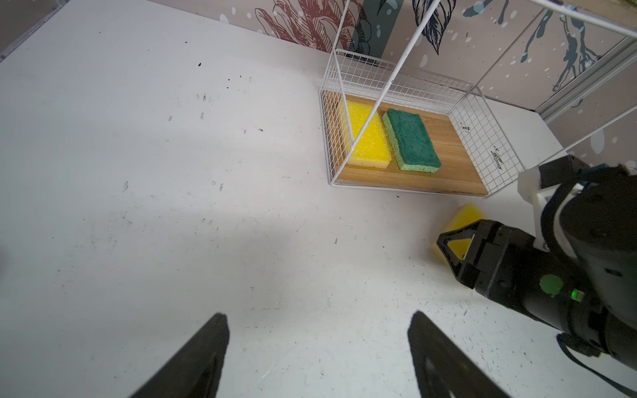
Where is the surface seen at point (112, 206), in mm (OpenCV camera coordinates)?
(-218, 12, 238)

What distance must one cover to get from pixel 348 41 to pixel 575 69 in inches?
24.87

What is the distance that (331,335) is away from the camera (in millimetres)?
235

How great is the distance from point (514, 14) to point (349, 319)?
0.703 meters

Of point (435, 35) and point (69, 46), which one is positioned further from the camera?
point (435, 35)

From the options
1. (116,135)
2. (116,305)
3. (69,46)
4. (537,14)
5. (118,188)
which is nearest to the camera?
(116,305)

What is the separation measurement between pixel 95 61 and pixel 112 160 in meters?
0.176

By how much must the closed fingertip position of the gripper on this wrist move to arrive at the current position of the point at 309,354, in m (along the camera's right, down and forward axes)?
(-0.007, 0.098, 0.128)

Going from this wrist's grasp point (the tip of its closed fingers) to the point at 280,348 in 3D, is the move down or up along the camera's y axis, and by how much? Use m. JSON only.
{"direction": "down", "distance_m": 0.090}

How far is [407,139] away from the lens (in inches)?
14.89

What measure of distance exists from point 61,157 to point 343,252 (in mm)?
337

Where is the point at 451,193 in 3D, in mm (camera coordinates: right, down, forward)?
(232, -1, 388)

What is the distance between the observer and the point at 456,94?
1.945ft

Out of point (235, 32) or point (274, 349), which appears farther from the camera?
point (235, 32)

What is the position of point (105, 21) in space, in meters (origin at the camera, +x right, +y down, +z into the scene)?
(-0.349, -0.265, 0.368)

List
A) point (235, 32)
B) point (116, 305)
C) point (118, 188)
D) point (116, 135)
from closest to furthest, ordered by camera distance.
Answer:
point (116, 305)
point (118, 188)
point (116, 135)
point (235, 32)

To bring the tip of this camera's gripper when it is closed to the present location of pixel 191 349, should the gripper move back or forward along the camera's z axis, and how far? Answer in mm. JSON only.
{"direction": "back", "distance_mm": 22}

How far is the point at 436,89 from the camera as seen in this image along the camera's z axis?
22.58 inches

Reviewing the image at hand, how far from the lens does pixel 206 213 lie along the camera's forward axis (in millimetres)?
261

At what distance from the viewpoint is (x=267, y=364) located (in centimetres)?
20.9

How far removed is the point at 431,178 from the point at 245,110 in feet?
1.056

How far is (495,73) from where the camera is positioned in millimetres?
609

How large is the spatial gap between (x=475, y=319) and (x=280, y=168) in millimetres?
319

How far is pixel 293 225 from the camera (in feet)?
0.927

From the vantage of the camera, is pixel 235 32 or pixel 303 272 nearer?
pixel 303 272

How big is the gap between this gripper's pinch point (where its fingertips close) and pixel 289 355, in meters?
0.158

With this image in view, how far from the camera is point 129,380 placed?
181 millimetres
